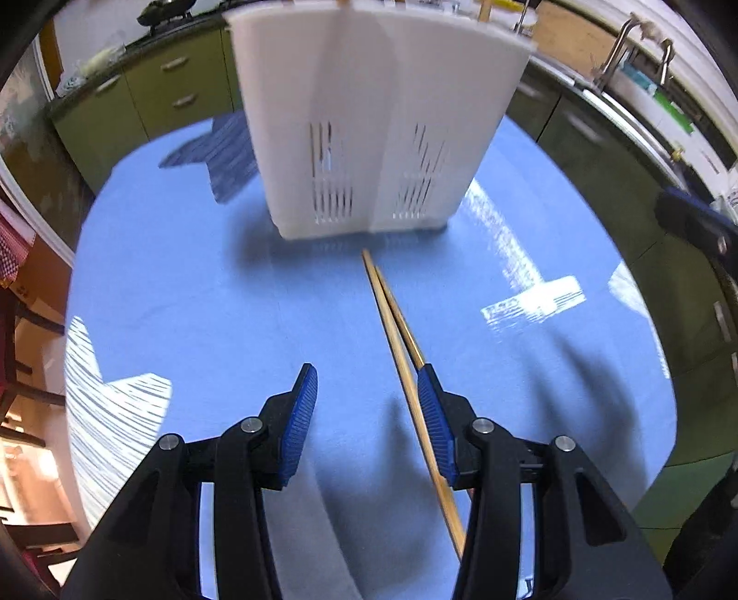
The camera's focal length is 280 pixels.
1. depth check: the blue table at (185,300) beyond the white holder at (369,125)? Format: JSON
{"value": true}
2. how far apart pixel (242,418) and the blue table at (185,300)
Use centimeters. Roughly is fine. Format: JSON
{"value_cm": 9}
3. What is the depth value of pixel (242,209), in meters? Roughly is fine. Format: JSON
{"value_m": 0.21}
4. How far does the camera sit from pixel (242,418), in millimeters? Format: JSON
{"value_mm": 145}
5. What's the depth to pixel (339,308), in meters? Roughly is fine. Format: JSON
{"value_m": 0.18}
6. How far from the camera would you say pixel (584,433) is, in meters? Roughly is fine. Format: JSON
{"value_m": 0.15}
